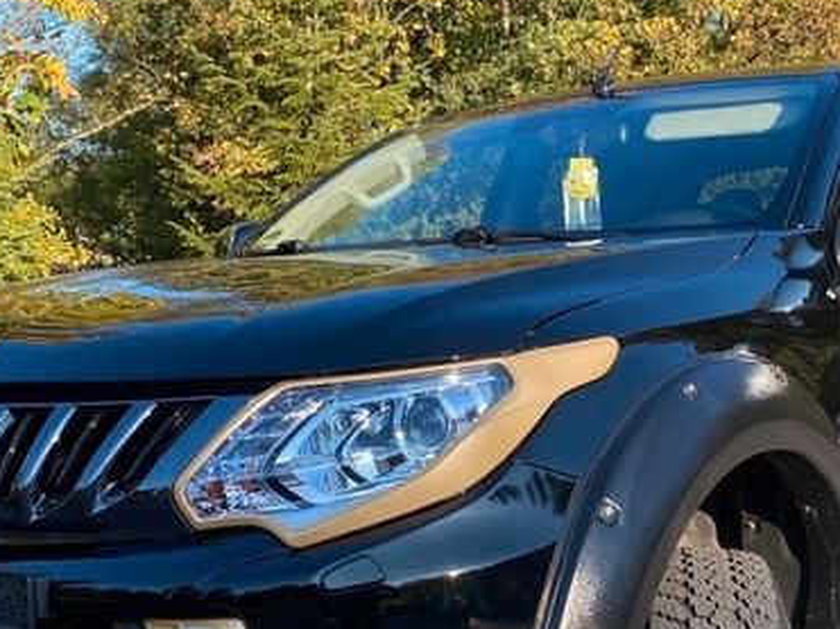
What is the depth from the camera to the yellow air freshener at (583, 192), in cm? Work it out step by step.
Edge pixels: (579, 153), (583, 231)
Physical size across the line of sight ≈ 18.4 cm
Size in the image = √((583 - 579)² + (231 - 153)²) = 78 px
Focal length ≈ 1440 px
Distance from the camera = focal length · physical size / size in the image = 1440 · 18.4 / 78 = 339.7 cm
